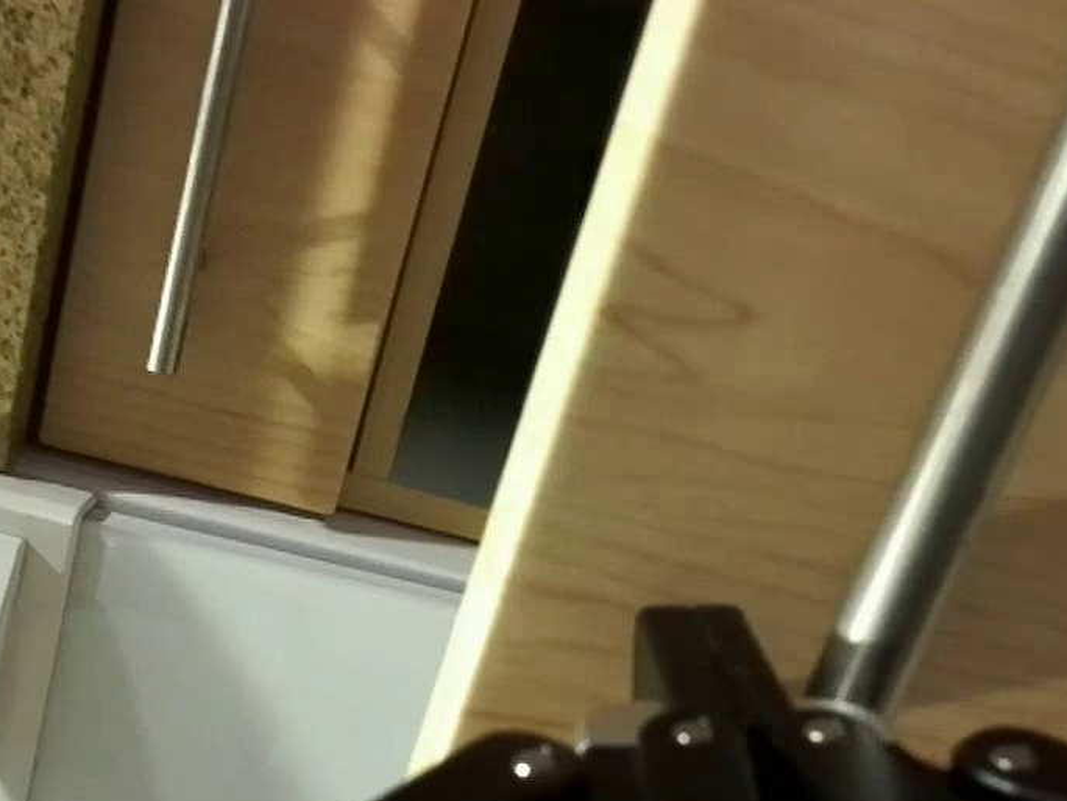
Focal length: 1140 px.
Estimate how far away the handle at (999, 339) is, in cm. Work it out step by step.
True size ~ 1.0 cm
Endpoints: (972, 327), (1049, 362)
Size in pixels = sqrt((1049 - 972)**2 + (362 - 327)**2) = 85 px
Depth = focal length * true size / size in pixels = 1140 * 1.0 / 85 = 13.4 cm
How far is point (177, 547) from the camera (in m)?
0.431
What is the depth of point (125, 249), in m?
0.439
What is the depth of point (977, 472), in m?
0.146
